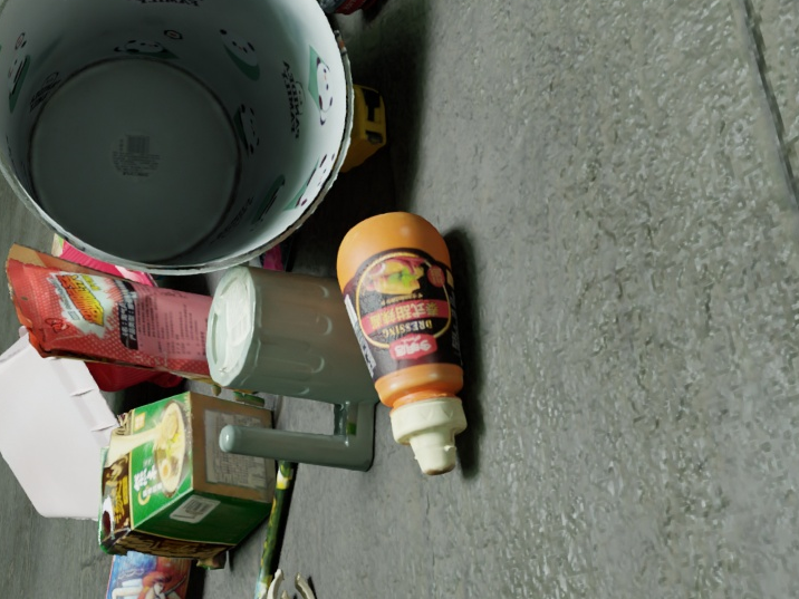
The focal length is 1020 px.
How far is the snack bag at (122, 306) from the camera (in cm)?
80.2
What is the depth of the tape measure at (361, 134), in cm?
72.1
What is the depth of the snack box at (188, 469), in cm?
79.2
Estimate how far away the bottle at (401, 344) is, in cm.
58.5
